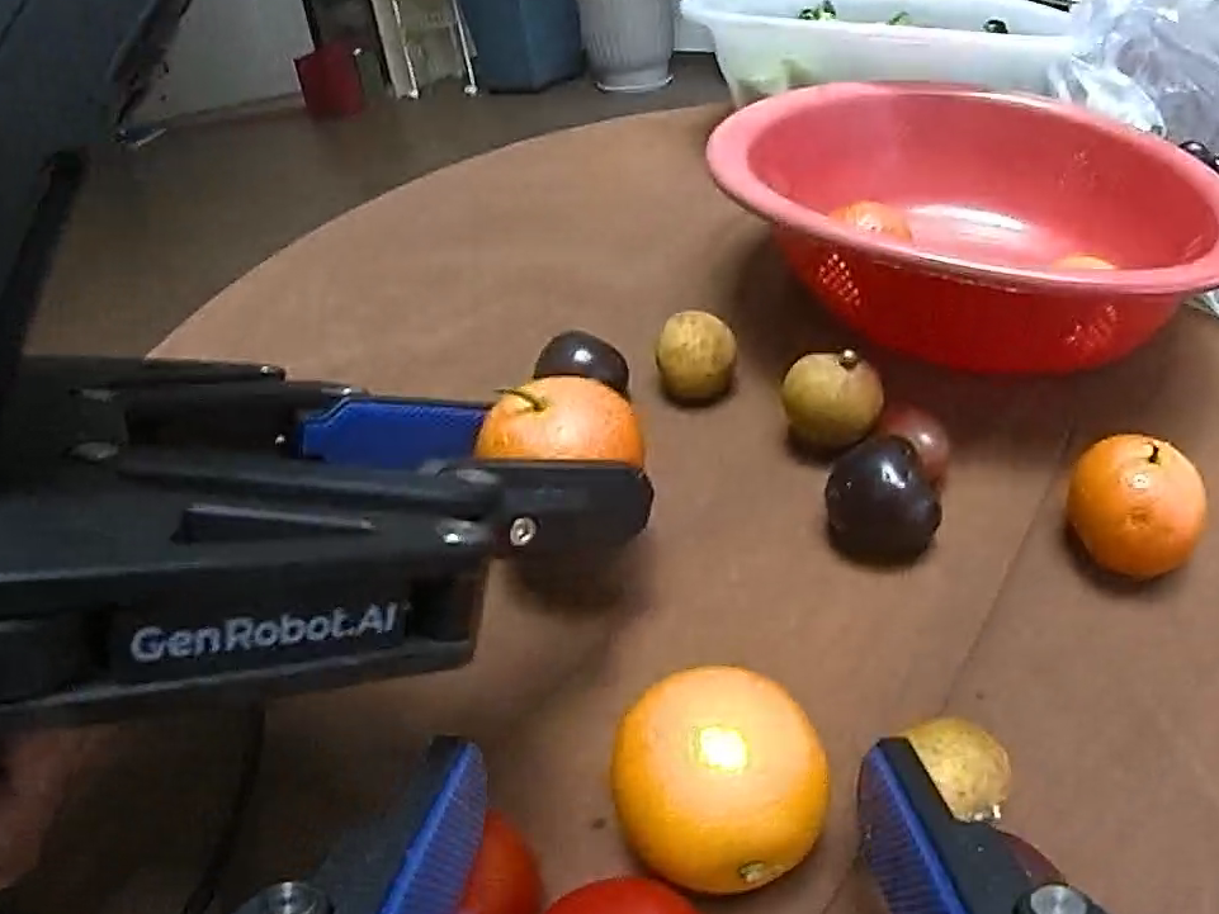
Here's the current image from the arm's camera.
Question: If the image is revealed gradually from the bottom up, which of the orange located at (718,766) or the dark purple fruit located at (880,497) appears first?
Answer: the orange

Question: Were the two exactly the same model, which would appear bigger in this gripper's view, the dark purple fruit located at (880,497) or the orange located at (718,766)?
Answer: the orange

